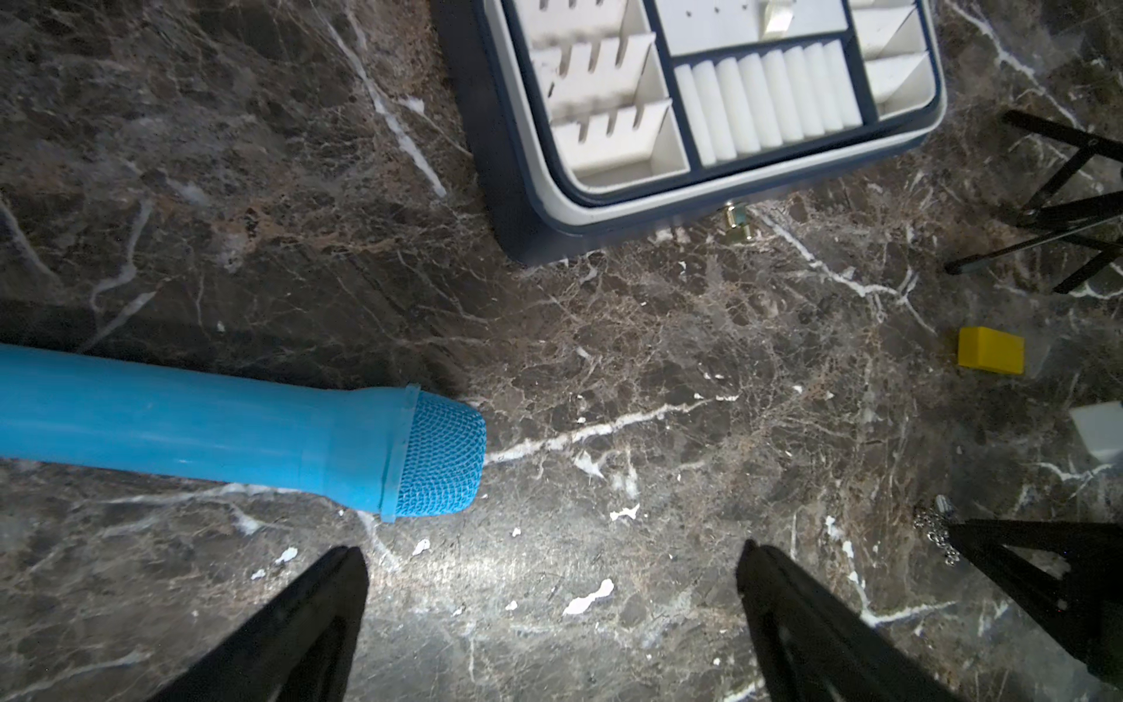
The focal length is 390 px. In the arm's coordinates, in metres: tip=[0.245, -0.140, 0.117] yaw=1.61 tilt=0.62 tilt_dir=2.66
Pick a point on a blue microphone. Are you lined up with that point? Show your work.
Blue microphone: pixel (383, 449)
Spot straight below the gripper: (479, 463)
Gap right in the image ≈ -0.040 m
Gap up in the image ≈ 0.018 m
Image right, in the arm's axes = (cos(yaw), sin(yaw)) = (cos(1.61), sin(1.61)) = (-0.039, 0.999)
Image up, in the arm's axes = (-sin(yaw), cos(yaw)) = (-0.999, -0.039)
Move = gap right × image right + gap up × image up = -0.040 × (-0.039, 0.999) + 0.018 × (-0.999, -0.039) = (-0.016, -0.041) m
Target = tip + move = (0.245, -0.140) + (-0.016, -0.041) = (0.229, -0.181) m
Length of the move = √((-0.016)² + (-0.041)²) = 0.044 m
Lined up (within 0.02 m)? 0.044 ≥ 0.02, so no
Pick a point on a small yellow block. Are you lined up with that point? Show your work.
Small yellow block: pixel (992, 349)
Spot straight below the gripper: (479, 463)
Gap right in the image ≈ 0.399 m
Gap up in the image ≈ 0.055 m
Image right, in the arm's axes = (cos(yaw), sin(yaw)) = (cos(1.61), sin(1.61)) = (-0.039, 0.999)
Image up, in the arm's axes = (-sin(yaw), cos(yaw)) = (-0.999, -0.039)
Move = gap right × image right + gap up × image up = 0.399 × (-0.039, 0.999) + 0.055 × (-0.999, -0.039) = (-0.071, 0.396) m
Target = tip + move = (0.245, -0.140) + (-0.071, 0.396) = (0.174, 0.256) m
Length of the move = √((-0.071)² + 0.396²) = 0.402 m
Lined up (within 0.02 m)? 0.402 ≥ 0.02, so no
